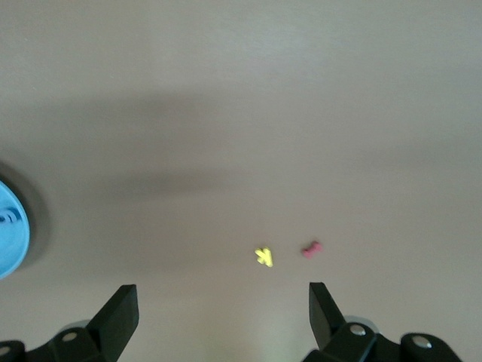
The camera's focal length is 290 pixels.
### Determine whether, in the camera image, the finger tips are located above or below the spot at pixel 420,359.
above

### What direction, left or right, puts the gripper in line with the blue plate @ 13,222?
left

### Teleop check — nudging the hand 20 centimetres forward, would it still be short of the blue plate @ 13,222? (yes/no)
yes

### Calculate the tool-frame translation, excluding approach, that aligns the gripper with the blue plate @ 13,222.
32.3 centimetres left, 2.9 centimetres down

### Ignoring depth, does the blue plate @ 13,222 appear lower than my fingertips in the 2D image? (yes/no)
no

